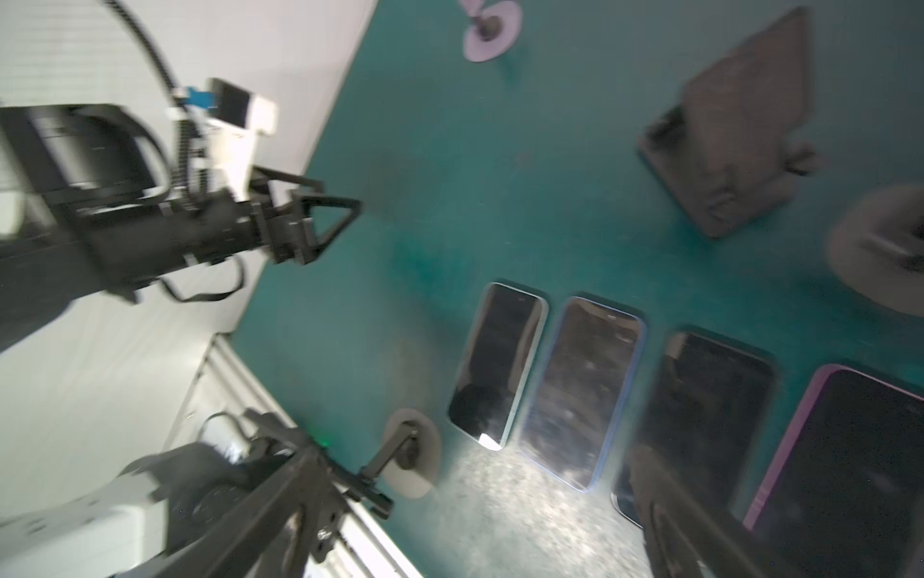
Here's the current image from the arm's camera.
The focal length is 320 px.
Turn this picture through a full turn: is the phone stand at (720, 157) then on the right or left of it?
Right.
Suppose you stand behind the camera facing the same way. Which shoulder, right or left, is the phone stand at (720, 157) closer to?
Right.
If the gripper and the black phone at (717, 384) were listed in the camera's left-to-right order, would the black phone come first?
No.
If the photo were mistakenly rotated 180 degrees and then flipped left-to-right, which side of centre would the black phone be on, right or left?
Right.
